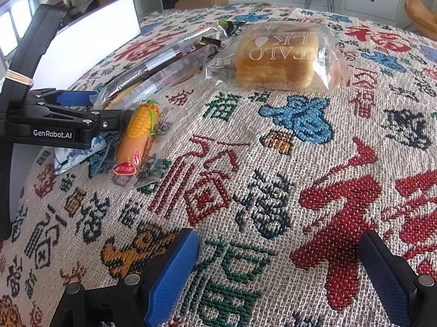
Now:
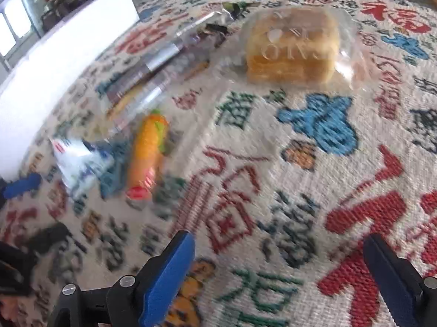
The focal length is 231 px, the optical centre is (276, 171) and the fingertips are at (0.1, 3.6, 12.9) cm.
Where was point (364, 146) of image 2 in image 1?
[339, 138]
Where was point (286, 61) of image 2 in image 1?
[270, 64]
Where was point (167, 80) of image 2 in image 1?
[162, 80]
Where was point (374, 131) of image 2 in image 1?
[349, 126]
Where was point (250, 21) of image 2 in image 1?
[241, 35]
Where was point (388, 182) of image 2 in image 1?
[362, 168]
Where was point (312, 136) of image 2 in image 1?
[290, 128]
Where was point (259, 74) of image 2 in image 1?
[246, 77]
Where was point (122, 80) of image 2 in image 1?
[121, 75]
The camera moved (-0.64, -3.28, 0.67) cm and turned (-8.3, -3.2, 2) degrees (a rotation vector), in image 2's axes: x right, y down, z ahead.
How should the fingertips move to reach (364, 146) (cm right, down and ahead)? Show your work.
Same point in image 1: (339, 138)
Lens distortion: small
Corrected for the turn = (339, 138) rotated by (8.3, 3.2, -2) degrees = (354, 99)
Shift in y = 99 - 146 = -47 px
Pixels from centre = 99 - 171 = -72 px
Depth = (focal length * move down - pixels from centre * move ahead) / shift = (231 * (-3.28) - (-72) * 0.67) / (-47) = (-757.68 - (-48.24)) / (-47) = -709.44 / (-47) = 15.1 cm
Right of the camera: about 6.1 cm
Down from the camera: about -1.7 cm
Offset = (right, down, depth) - fingertips = (6.1, -1.7, 15.1) - (0.1, 3.6, 12.9) = (6.0, -5.3, 2.2) cm
Between the fingers? no
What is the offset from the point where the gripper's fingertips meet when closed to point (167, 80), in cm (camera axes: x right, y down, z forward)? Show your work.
Same point in image 1: (162, 80)
Lens distortion: too large to triangulate
Depth by eye: about 18.1 cm
Right of the camera: about -9.9 cm
Down from the camera: about -8.2 cm
Offset = (right, down, depth) - fingertips = (-9.9, -8.2, 18.1) - (0.1, 3.6, 12.9) = (-10.0, -11.8, 5.2) cm
Between the fingers? no
